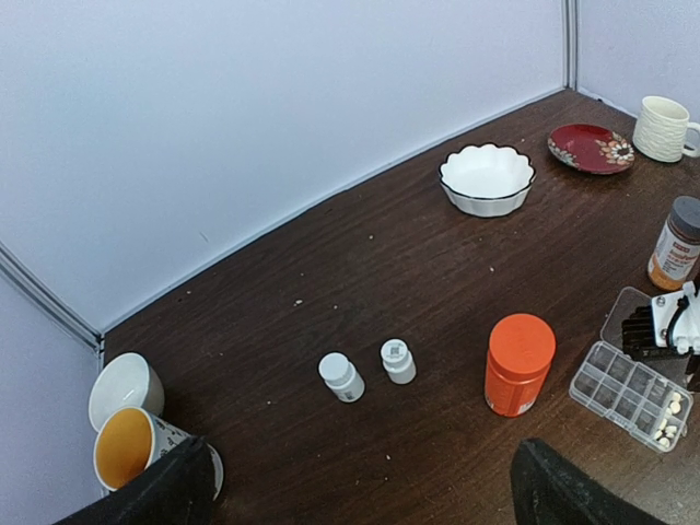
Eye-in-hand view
[request] In image coordinates where y increases downward, which object has the bigger y value: the orange bottle seen at (521,343) or the patterned mug seen at (135,438)?
[reply] The patterned mug.
[request] If you had to nudge the patterned mug seen at (135,438) out of the gripper's reach, which direction, left or right, in the camera frame would you nudge it?
[reply] Left.
[request] If the patterned mug seen at (135,438) were turned to face away from the orange bottle seen at (521,343), which way would it face in the image, left or right?
[reply] Left.
[request] Which edge of the image, left or right, is the orange bottle seen at (521,343) closer to than the gripper is?
[reply] Right.
